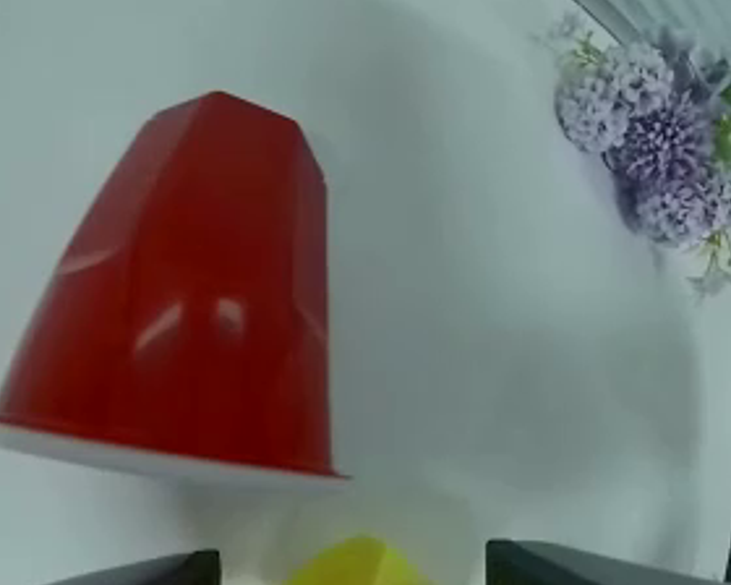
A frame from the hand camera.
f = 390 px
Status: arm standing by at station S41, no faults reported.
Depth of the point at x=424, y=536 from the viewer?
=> 131 millimetres
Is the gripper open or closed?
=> Open, with its fingers apart.
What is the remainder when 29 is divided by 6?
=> The remainder is 5.
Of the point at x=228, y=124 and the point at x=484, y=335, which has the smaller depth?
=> the point at x=228, y=124
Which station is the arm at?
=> The arm is at station S41.
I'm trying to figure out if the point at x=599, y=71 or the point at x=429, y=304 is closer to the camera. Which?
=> the point at x=429, y=304
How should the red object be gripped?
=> Gently by its sides, without crushing it.
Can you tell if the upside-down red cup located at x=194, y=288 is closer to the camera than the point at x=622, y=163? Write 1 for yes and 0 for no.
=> 1
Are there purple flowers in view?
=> Yes, at the upper right.
